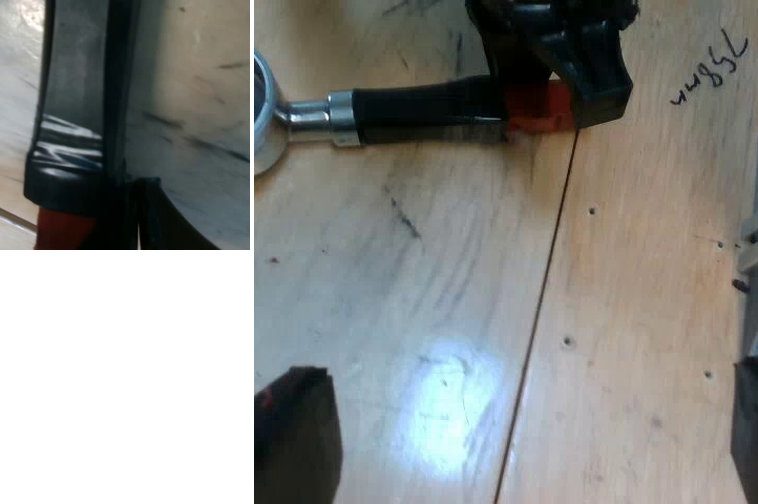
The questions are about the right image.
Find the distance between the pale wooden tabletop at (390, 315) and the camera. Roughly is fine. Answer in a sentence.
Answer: By my estimate, the pale wooden tabletop at (390, 315) is 0.29 m from the camera.
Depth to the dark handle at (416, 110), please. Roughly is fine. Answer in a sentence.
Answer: The camera sees the dark handle at (416, 110) at a depth of 0.31 m.
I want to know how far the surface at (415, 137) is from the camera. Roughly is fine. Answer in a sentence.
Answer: Relative to the camera, the surface at (415, 137) sits at a depth of 0.32 m.
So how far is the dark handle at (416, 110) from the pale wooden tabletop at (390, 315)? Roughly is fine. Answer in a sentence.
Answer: The vector from the dark handle at (416, 110) to the pale wooden tabletop at (390, 315) has a length of 0.10 m.
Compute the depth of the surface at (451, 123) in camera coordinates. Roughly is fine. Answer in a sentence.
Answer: Relative to the camera, the surface at (451, 123) sits at a depth of 0.31 m.
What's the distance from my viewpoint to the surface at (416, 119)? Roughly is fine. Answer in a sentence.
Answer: The surface at (416, 119) lies at roughly 0.31 m from the camera.
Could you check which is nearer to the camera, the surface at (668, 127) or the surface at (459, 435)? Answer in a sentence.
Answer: Out of the surface at (668, 127) and the surface at (459, 435), closest to the camera is the surface at (459, 435).
